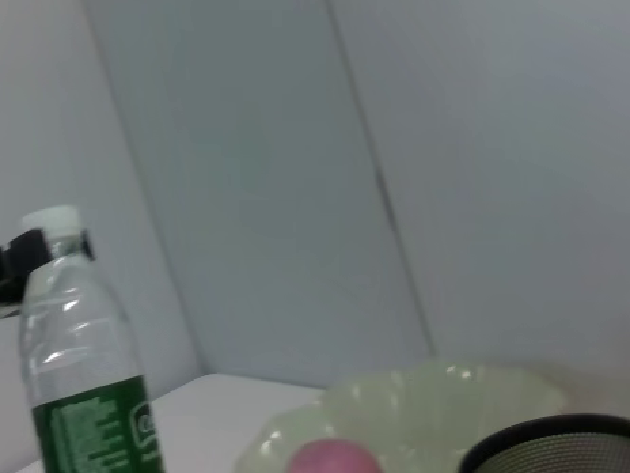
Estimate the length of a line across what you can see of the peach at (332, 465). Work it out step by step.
True size ≈ 5.9 cm
Opposite edges: (288, 465), (379, 465)
Apparent size = 379 - 288 = 91 px
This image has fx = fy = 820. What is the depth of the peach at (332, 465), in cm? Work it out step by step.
Depth = focal length · true size / apparent size = 820 · 5.9 / 91 = 53.2 cm
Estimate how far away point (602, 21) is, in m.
0.486
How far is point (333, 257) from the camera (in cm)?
75.8
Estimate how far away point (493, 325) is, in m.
0.621
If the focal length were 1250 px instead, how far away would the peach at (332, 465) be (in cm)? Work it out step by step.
Depth = focal length · true size / apparent size = 1250 · 5.9 / 91 = 81.0 cm
